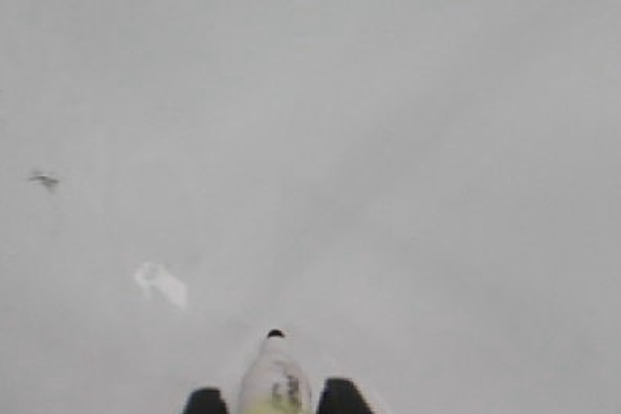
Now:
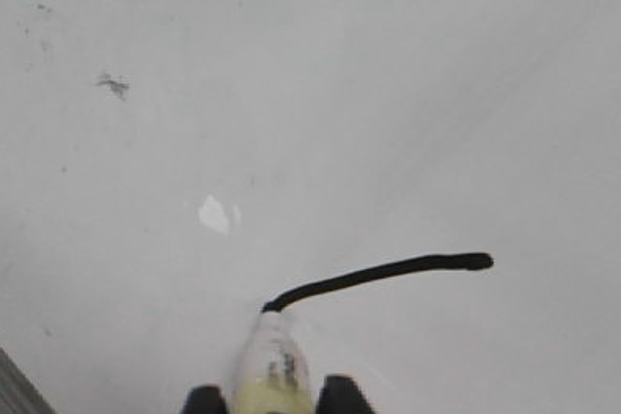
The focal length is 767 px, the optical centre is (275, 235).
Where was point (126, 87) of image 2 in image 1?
[57, 181]
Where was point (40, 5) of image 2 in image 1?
out of view
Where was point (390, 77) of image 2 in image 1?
[290, 172]
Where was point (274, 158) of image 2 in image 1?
[189, 244]
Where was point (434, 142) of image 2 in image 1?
[329, 228]
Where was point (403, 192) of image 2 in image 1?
[302, 273]
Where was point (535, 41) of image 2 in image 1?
[411, 141]
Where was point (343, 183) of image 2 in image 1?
[250, 266]
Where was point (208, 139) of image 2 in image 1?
[130, 228]
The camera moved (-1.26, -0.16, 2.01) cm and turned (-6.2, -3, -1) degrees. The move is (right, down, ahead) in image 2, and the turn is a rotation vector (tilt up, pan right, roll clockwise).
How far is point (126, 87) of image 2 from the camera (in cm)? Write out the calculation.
In image 1: (57, 181)
Lens distortion: small
With the camera's turn undone = (57, 181) rotated by (6.2, 3, 1) degrees = (99, 94)
Shift in x = 99 - 126 = -27 px
Pixels from centre = 99 - 275 = -176 px
Depth = (focal length · move right - pixels from centre · move ahead) / shift = (767 · (-1.26) - (-176) · 2.01) / (-27) = (-966.42 - (-353.76)) / (-27) = -612.66 / (-27) = 22.7 cm
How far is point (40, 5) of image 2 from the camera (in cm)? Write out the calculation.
In image 1: out of view, so can't triangulate
Depth by eye ≈ 23.9 cm
